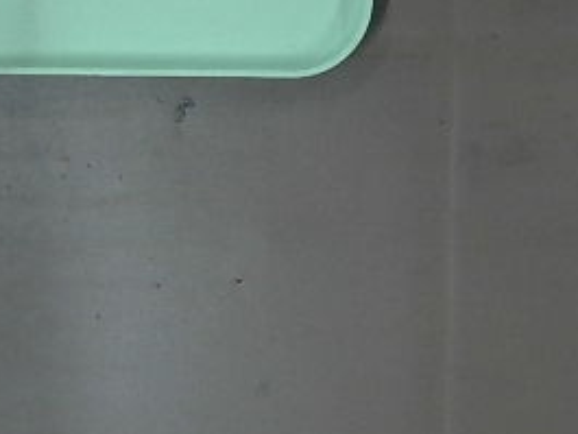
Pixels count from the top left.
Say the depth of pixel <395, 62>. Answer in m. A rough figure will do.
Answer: 0.44
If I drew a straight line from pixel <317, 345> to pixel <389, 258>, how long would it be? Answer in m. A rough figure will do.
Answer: 0.05
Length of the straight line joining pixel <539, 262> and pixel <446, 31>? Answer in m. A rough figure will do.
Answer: 0.11
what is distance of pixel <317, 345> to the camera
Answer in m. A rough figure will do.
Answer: 0.47
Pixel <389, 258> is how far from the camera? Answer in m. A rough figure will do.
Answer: 0.46
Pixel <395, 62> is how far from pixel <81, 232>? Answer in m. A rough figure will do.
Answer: 0.16
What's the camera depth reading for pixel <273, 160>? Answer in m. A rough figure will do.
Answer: 0.46
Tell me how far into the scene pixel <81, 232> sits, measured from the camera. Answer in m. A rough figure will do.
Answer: 0.47
